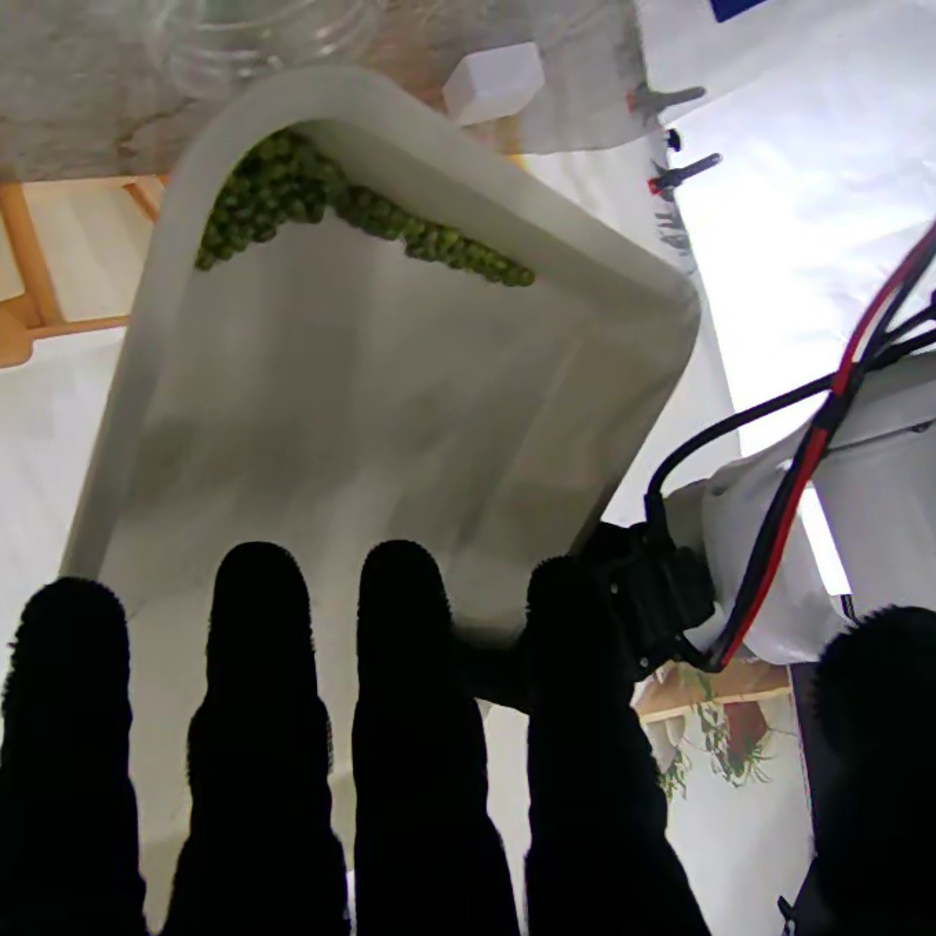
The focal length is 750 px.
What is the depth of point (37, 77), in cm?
39.0
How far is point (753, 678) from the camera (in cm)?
105.3
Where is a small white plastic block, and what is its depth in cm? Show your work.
Position in the image: (495, 80)
Edge pixels: (444, 95), (542, 72)
Size in the image = √((542 − 444)² + (95 − 72)²) = 101 px
Real size ≈ 7.6 cm
Distance from the camera = focal length × real size / size in the image = 750 × 7.6 / 101 = 56.4 cm
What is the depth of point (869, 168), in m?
1.48
